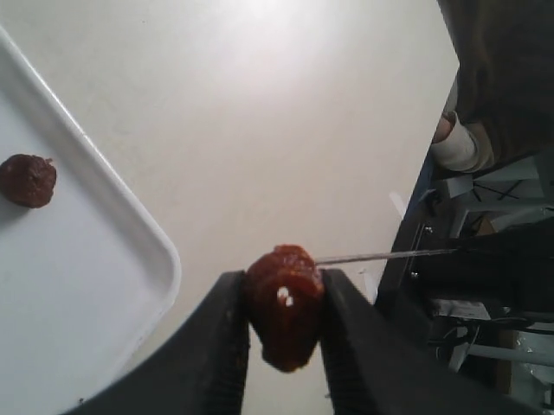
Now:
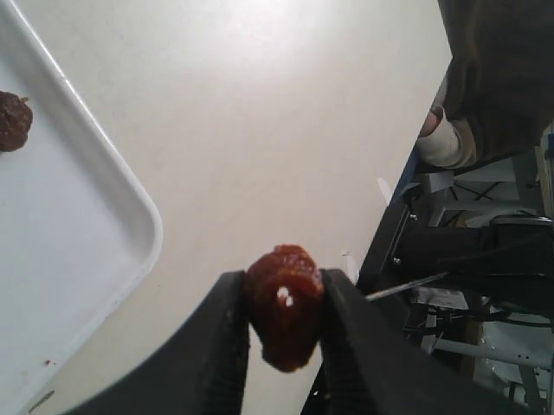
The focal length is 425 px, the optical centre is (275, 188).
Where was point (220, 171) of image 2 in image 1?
[233, 203]
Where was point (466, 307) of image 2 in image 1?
[488, 317]
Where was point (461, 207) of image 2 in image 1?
[485, 207]
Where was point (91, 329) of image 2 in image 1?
[119, 366]
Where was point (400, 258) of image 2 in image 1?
[418, 272]
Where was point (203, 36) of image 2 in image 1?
[210, 78]
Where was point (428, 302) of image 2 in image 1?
[449, 314]
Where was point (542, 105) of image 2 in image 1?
out of view
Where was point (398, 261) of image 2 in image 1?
[416, 275]
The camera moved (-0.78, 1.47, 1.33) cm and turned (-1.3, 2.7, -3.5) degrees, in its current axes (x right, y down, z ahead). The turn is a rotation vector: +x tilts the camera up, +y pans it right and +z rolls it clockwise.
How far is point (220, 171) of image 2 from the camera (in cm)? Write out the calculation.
In image 1: (233, 203)
Lens distortion: small
With the camera's turn undone = (233, 203) rotated by (1.3, -2.7, 3.5) degrees = (212, 190)
Shift in y = 190 - 171 = 19 px
Pixels from centre = 190 - 188 = 2 px
Depth = (focal length * move down - pixels from centre * move ahead) / shift = (425 * 1.47 - 2 * 1.33) / 19 = (624.75 - 2.66) / 19 = 622.09 / 19 = 32.7 cm
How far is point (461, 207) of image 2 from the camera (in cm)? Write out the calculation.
In image 1: (485, 207)
Lens distortion: small
With the camera's turn undone = (485, 207) rotated by (1.3, -2.7, 3.5) degrees = (459, 209)
Shift in x = 459 - 461 = -2 px, too small to triangulate
Depth by eye ≈ 263.3 cm
